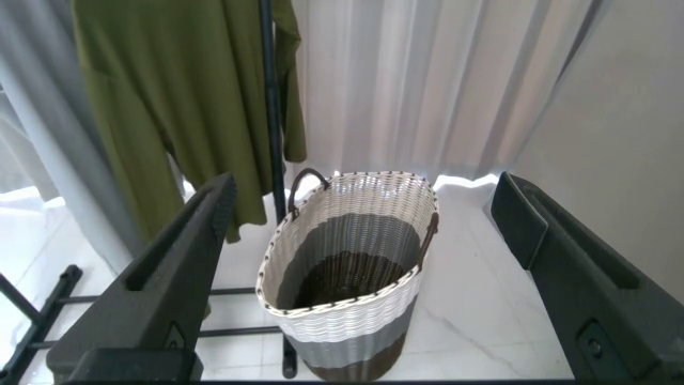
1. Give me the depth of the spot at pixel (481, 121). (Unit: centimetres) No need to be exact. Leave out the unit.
144
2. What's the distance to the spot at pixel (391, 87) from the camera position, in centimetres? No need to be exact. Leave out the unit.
129
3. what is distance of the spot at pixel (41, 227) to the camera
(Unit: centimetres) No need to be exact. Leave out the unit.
128
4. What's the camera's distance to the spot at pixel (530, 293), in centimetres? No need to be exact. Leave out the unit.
118
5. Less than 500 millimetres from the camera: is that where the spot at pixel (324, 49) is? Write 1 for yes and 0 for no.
0
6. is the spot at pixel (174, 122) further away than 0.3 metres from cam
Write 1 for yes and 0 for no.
1
